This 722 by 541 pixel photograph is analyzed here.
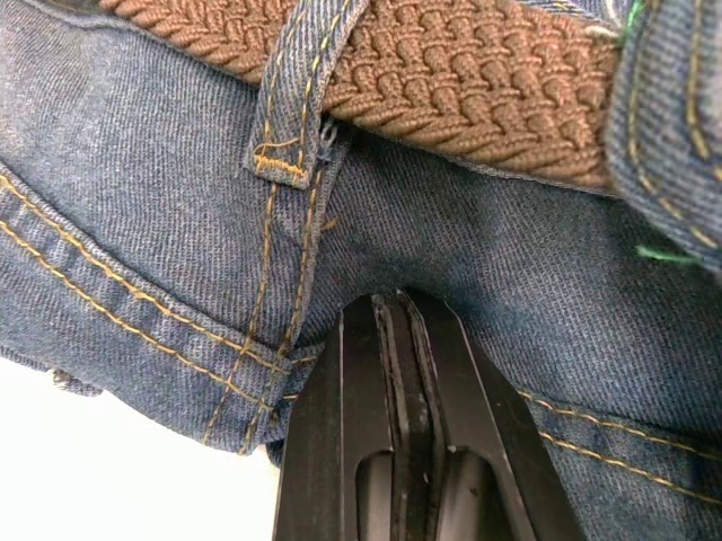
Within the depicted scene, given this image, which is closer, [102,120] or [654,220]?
[654,220]

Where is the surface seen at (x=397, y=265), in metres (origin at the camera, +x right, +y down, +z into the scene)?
(0.008, 0.000, 0.092)

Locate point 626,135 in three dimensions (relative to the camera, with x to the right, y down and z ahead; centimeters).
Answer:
(3.7, -1.8, 6.1)

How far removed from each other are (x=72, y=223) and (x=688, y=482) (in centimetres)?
12.7

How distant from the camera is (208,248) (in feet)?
0.287

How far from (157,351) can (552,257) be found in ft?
0.259

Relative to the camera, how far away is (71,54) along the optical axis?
0.100m

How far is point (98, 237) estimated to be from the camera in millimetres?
88

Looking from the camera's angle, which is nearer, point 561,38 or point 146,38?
point 561,38

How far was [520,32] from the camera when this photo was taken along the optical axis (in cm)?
6.7

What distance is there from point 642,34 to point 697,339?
0.052 m

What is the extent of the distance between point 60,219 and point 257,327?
46 mm

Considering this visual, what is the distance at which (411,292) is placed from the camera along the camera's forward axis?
9.2cm

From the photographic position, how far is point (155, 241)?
8.7cm

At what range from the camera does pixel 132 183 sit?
0.088 meters

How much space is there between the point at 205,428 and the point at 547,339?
0.071 metres

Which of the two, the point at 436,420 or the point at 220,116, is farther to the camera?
the point at 220,116

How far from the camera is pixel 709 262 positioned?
61 mm

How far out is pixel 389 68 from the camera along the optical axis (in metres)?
0.072

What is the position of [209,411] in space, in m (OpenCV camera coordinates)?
(-0.031, 0.029, 0.089)

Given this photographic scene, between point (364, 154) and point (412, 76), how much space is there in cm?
1.8
